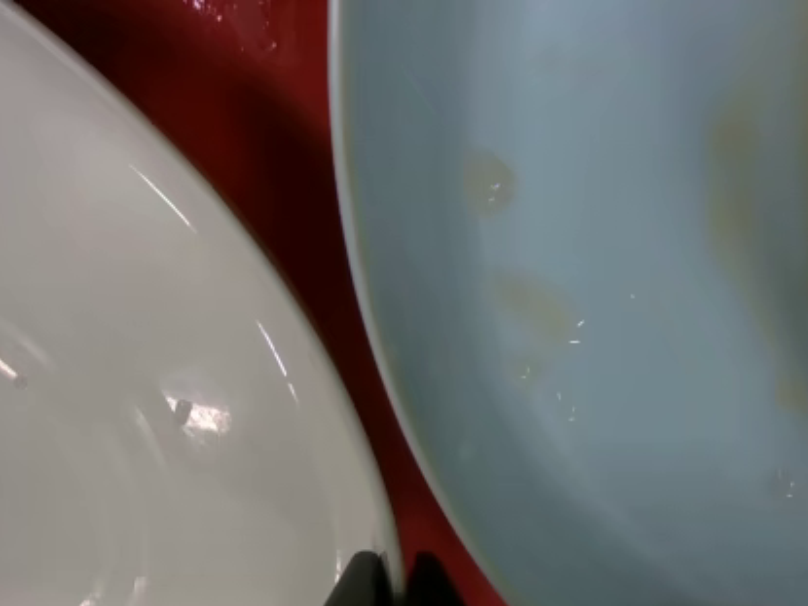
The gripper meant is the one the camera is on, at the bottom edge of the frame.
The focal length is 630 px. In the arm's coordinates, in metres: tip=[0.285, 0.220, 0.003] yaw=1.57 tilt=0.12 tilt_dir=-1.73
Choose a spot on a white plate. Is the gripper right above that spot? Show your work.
White plate: pixel (82, 503)
Spot straight below the gripper: (407, 505)
Gap right in the image ≈ -0.061 m
Gap up in the image ≈ -0.005 m
Image right, in the arm's axes = (cos(yaw), sin(yaw)) = (cos(1.57), sin(1.57)) = (0.001, 1.000)
Image up, in the arm's axes = (-sin(yaw), cos(yaw)) = (-1.000, 0.001)
Move = gap right × image right + gap up × image up = -0.061 × (0.001, 1.000) + (-0.005) × (-1.000, 0.001) = (0.005, -0.061) m
Target = tip + move = (0.285, 0.220) + (0.005, -0.061) = (0.290, 0.159) m
Distance to move = √(0.005² + (-0.061)²) = 0.061 m
Lined up (within 0.02 m)? 0.061 ≥ 0.02, so no
